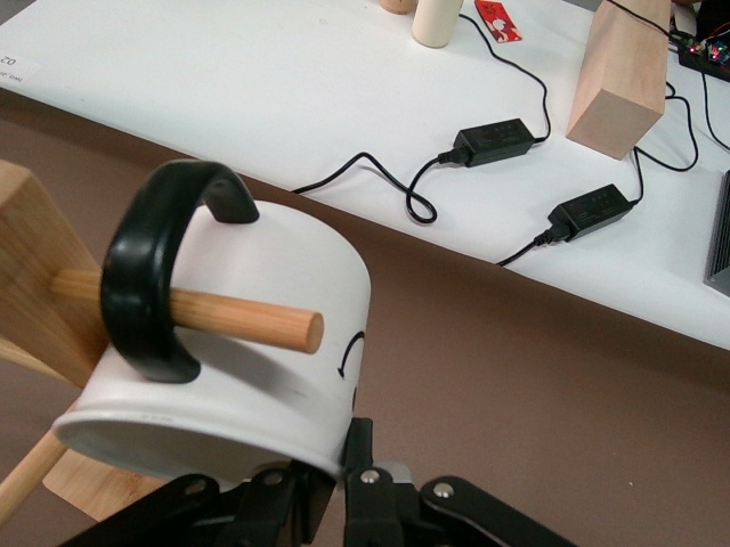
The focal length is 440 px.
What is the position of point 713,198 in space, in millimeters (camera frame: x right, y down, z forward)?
(535, -124, 680)

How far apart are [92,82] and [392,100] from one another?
40.2cm

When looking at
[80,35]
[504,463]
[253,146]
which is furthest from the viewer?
[80,35]

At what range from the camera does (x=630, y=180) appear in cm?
66.5

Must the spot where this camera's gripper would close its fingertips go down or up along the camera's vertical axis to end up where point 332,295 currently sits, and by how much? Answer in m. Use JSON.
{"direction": "up", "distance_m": 0.057}

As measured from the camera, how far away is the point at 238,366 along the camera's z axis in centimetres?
12.3

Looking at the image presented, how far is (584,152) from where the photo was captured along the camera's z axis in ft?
2.219

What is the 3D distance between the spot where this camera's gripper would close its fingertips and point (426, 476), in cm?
27.4

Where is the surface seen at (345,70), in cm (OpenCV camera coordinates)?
(-3.6, -31.6, 66.6)

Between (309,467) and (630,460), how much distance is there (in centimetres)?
44.5

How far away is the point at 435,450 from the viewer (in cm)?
41.5

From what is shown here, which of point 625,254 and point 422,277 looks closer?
point 422,277

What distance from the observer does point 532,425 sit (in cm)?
44.3

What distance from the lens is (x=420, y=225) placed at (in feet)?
1.810

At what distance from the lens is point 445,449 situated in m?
0.417

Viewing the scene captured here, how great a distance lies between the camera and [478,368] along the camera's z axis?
0.462 metres

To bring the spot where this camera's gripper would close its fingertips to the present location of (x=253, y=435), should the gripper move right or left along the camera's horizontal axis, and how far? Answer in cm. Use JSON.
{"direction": "left", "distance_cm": 2.0}

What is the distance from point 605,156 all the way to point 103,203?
69.5 cm

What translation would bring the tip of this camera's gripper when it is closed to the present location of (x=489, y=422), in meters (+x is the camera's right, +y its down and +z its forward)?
(0.131, 0.081, 0.273)

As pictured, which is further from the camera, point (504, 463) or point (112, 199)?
point (112, 199)

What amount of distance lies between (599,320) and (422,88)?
42.3cm

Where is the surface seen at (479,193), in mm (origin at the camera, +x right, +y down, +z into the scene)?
(150, -115, 596)

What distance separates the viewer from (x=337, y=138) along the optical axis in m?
0.595

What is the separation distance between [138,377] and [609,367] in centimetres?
50.6

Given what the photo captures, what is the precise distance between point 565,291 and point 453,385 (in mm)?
196

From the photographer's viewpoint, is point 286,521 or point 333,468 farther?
point 333,468

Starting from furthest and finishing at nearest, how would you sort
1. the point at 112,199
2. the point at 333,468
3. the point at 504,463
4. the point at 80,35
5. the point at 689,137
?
1. the point at 689,137
2. the point at 80,35
3. the point at 112,199
4. the point at 504,463
5. the point at 333,468
